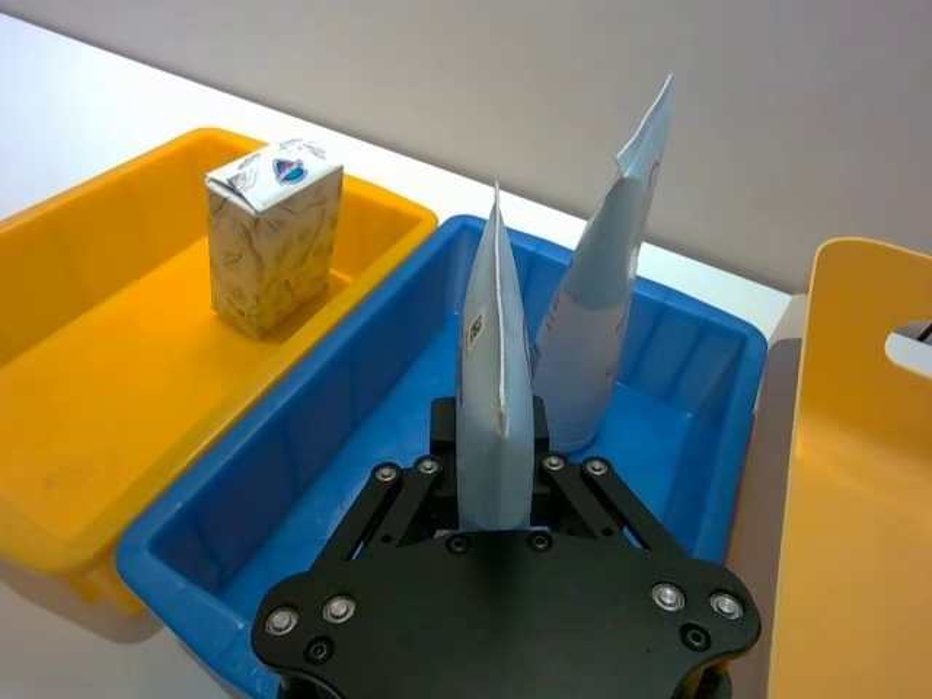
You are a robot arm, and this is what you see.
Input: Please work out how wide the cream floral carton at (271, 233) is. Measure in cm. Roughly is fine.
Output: Maybe 6 centimeters.
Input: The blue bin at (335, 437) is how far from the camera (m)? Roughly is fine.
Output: 0.26 meters.
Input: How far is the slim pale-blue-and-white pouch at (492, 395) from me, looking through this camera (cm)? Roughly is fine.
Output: I'd say 13 centimeters.
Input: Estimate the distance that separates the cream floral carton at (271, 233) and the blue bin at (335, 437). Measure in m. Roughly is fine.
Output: Estimated: 0.10 meters.
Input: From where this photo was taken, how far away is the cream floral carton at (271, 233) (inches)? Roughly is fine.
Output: Depth: 10 inches.
